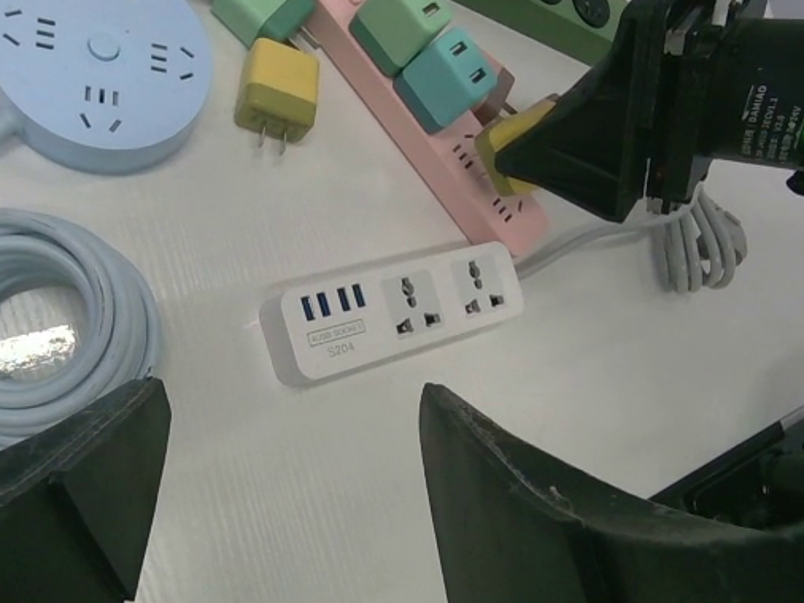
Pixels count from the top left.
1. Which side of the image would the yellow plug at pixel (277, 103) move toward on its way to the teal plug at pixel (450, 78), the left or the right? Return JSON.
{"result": "right"}
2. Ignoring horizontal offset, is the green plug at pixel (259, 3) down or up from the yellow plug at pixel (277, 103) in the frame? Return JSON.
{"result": "up"}
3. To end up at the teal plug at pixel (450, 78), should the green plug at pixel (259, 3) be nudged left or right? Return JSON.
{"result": "right"}
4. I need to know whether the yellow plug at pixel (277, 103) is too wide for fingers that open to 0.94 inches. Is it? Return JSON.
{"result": true}
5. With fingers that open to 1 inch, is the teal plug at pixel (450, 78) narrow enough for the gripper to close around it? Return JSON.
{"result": false}
